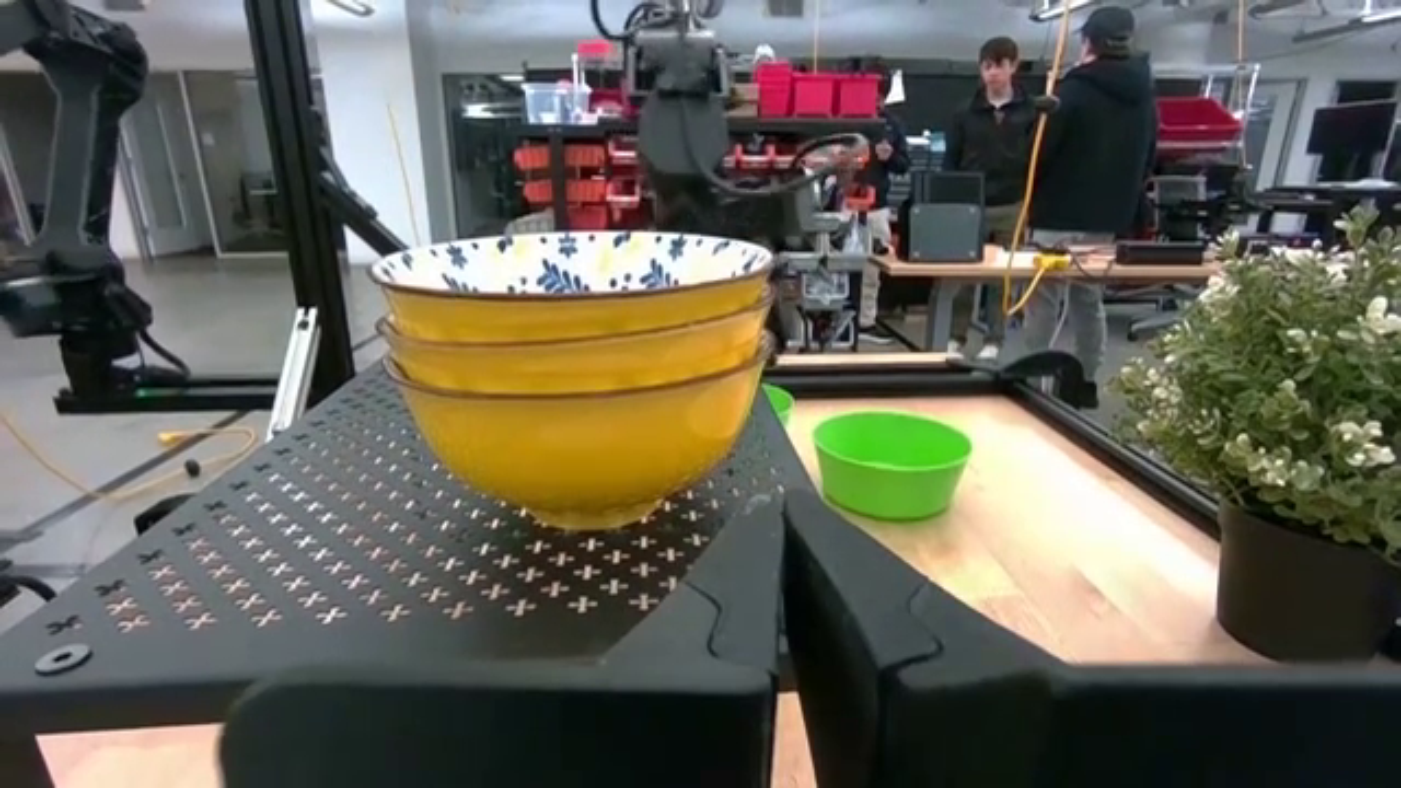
<question>Estimate the green bowl at [898, 471]'s real width, not how big it looks in the image.</question>
<answer>roughly 10.6 cm</answer>
<question>Between the green bowl at [898, 471] and the potted plant at [1261, 392], what's closest to the camera?</question>
<answer>the potted plant</answer>
<question>Give me the direct distance from the green bowl at [898, 471] to the potted plant at [1261, 392].</question>
<answer>roughly 22.8 cm</answer>
